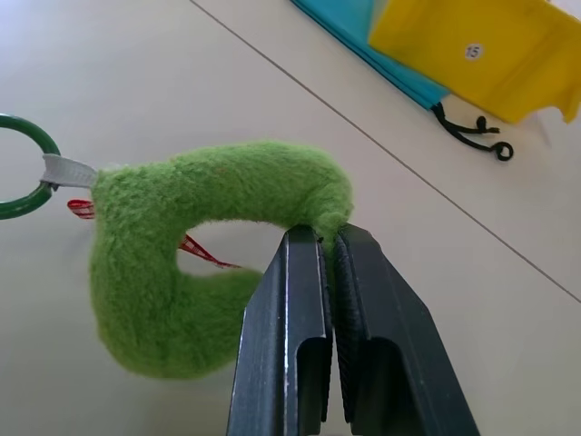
Prompt: Who's closer to the camera, the spot at pixel (305, 188) or the spot at pixel (375, 40)?
Response: The spot at pixel (305, 188).

Prompt: I'd like to know the distance between the spot at pixel (375, 40) and the spot at pixel (305, 188). (in cm) Round it. Write numbers in words.
Response: Twenty-three centimetres.

Prompt: Depth to the spot at pixel (456, 210), please. (in cm) Round it. Write numbers in words.
Response: Twenty-two centimetres.

Prompt: Determine the additional camera distance of the spot at pixel (261, 18) over the spot at pixel (132, 213). (in cm) Round it. Write numbers in words.
Response: Seventeen centimetres.

Prompt: does the spot at pixel (216, 277) sit further than 20 centimetres away from the lens
(yes/no)
Response: No.

Prompt: Distance of the spot at pixel (149, 338) from the lens? (in cm) Round it. Write numbers in words.
Response: Eight centimetres.

